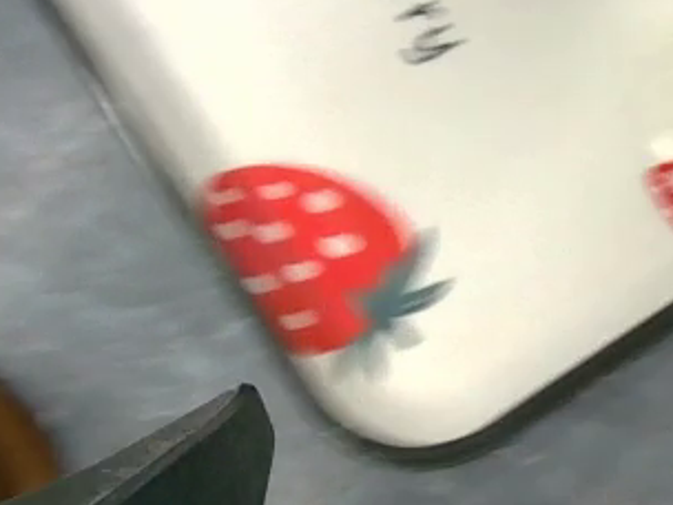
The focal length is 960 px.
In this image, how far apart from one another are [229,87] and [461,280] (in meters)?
0.103

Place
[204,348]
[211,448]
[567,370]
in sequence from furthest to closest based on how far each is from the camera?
[204,348]
[567,370]
[211,448]

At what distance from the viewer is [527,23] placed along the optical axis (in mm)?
338

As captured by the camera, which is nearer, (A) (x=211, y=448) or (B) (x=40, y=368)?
(A) (x=211, y=448)

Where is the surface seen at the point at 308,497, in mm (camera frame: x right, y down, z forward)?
(-8, 87, 347)

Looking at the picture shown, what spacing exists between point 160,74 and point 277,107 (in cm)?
4.0

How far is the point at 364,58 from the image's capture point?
342 millimetres

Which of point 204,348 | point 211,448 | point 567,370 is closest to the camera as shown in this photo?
point 211,448

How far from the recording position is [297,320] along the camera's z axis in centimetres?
33.9

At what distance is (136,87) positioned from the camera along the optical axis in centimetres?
34.6

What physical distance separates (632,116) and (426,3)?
0.272 ft

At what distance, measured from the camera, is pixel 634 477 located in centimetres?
33.6

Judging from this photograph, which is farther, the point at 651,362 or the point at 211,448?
the point at 651,362

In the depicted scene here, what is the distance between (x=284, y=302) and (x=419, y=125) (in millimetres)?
77

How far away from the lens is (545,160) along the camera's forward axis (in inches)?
13.25

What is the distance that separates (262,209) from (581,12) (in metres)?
0.132

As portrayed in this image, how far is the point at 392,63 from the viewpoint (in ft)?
1.121

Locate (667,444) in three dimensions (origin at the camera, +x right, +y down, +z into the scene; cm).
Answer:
(12.2, 7.1, 33.5)

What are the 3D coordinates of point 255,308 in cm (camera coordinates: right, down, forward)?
(-2.5, 1.9, 33.4)

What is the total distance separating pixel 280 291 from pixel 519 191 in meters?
0.090

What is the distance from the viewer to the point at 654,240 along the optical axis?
0.332 metres

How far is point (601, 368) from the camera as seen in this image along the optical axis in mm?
323

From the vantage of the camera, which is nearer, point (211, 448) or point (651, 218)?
point (211, 448)
